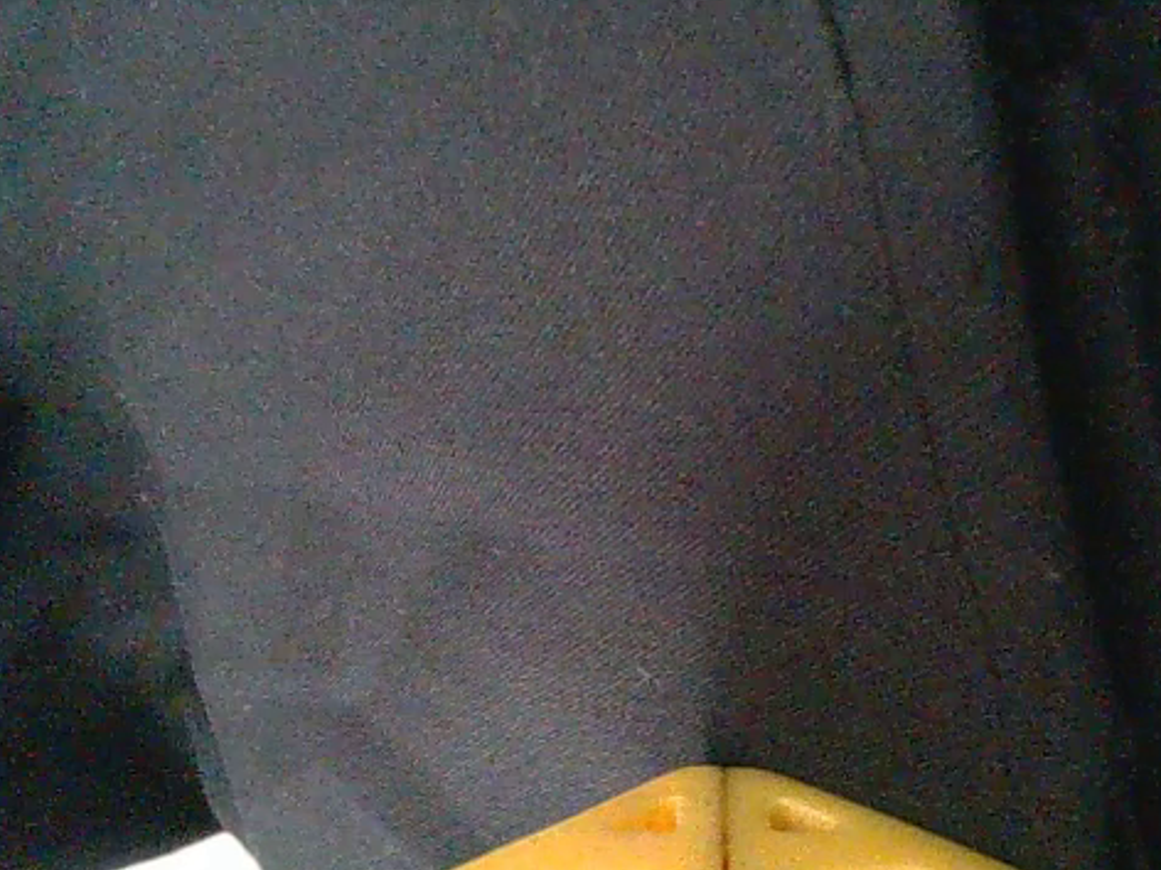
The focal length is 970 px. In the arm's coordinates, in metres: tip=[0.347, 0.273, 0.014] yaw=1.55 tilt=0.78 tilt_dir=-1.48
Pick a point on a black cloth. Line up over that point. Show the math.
Black cloth: pixel (547, 345)
Where the gripper would land: (772, 776)
Error right in the image ≈ -0.035 m
Error up in the image ≈ 0.036 m
Image right, in the arm's axes = (cos(yaw), sin(yaw)) = (cos(1.55), sin(1.55)) = (0.021, 1.000)
Image up, in the arm's axes = (-sin(yaw), cos(yaw)) = (-1.000, 0.021)
Move = error right × image right + error up × image up = -0.035 × (0.021, 1.000) + 0.036 × (-1.000, 0.021) = (-0.037, -0.034) m
Target = tip + move = (0.347, 0.273) + (-0.037, -0.034) = (0.310, 0.239) m
Distance to move = √((-0.037)² + (-0.034)²) = 0.050 m
Already lined up (within 0.02 m)? 0.050 ≥ 0.02, so no
